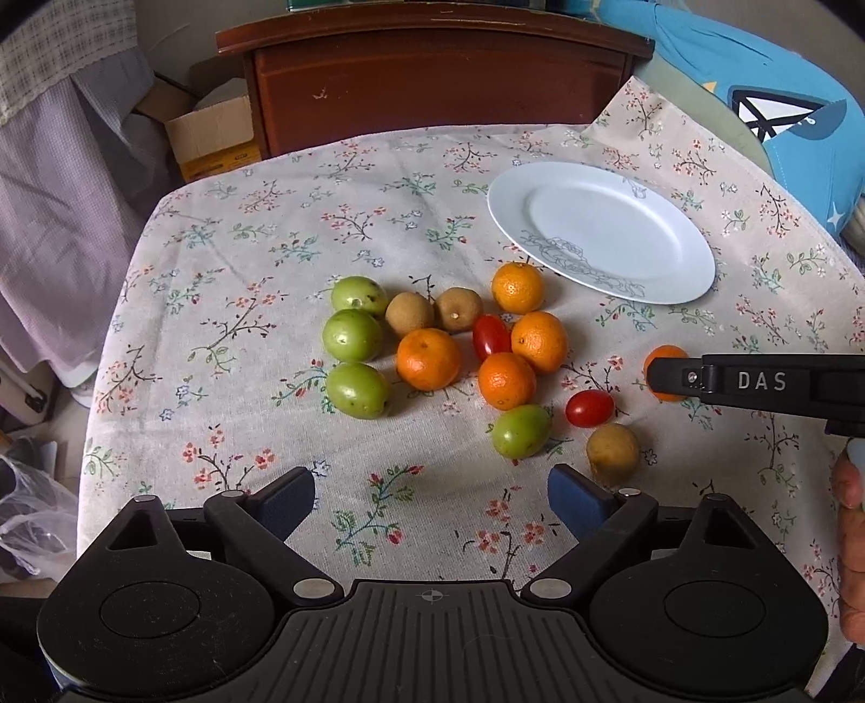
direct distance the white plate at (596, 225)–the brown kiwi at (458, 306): 0.175 m
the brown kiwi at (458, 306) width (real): 0.026 m
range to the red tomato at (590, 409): 0.192 m
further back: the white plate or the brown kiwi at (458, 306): The white plate
